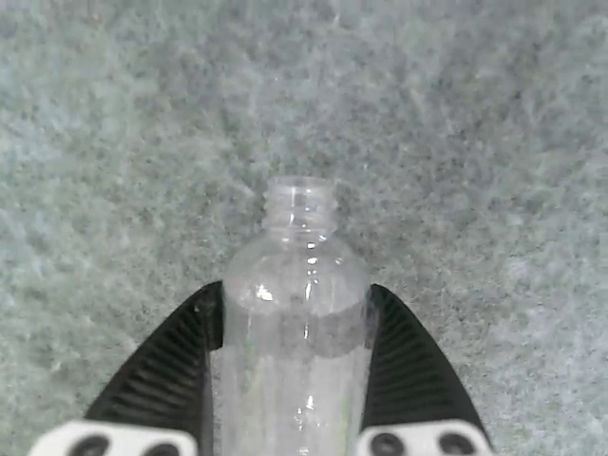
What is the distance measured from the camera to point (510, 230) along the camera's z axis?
5.34 inches

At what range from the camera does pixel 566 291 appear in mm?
144

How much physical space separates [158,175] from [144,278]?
3.4 centimetres

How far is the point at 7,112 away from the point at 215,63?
0.059 meters

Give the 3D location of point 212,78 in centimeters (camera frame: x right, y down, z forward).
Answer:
(-2.7, -4.1, 11.6)

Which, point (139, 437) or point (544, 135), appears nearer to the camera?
point (139, 437)

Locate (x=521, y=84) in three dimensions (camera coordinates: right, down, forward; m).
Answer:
(0.058, -0.041, 0.121)

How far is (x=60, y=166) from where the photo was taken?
0.123 meters

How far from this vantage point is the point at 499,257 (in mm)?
139

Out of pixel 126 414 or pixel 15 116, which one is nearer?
pixel 126 414

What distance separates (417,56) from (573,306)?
0.099 metres

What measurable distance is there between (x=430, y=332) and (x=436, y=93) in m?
0.079

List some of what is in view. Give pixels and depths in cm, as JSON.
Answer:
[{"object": "uncapped bottle", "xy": [295, 256], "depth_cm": 12.3}]

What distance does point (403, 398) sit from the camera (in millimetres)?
88

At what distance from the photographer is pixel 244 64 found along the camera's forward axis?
4.55 inches

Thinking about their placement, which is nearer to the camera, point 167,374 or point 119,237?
point 167,374

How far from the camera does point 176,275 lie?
135 mm

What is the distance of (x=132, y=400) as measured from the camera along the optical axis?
0.083m
